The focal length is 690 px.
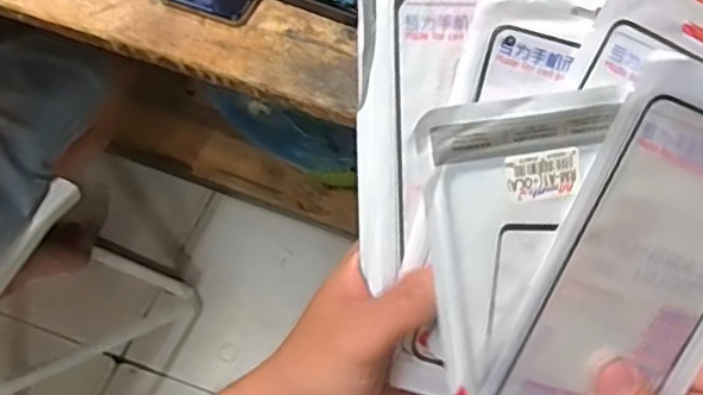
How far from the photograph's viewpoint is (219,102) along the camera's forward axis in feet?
2.691

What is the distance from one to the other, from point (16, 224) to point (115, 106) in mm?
214

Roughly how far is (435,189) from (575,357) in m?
0.102

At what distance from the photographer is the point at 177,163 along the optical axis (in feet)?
3.720

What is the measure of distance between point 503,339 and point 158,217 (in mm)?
1035

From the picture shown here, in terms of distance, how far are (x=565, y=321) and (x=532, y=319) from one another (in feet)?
0.049

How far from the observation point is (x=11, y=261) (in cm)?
80.3

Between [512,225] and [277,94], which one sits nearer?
[512,225]

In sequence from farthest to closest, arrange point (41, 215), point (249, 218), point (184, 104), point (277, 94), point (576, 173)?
point (249, 218), point (184, 104), point (41, 215), point (277, 94), point (576, 173)

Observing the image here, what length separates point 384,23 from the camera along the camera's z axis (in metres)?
0.289

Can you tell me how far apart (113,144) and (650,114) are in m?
0.893

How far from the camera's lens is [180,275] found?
4.040 ft

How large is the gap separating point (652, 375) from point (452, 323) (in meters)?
0.096

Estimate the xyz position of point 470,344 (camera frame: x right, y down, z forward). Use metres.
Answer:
(0.052, 0.063, 0.293)

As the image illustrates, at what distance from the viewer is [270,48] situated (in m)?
0.516

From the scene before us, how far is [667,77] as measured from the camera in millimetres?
244

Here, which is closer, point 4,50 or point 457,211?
point 457,211

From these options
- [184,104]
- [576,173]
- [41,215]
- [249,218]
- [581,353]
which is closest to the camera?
[576,173]

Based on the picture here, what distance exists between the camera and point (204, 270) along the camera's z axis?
1.229 m

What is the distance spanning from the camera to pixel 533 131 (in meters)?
0.258

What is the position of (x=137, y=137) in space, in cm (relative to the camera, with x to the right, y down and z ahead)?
(-29.4, -8.6, 103.9)

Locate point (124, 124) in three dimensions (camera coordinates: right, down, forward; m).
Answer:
(-0.300, -0.101, 1.002)

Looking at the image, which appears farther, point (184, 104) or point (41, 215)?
point (184, 104)
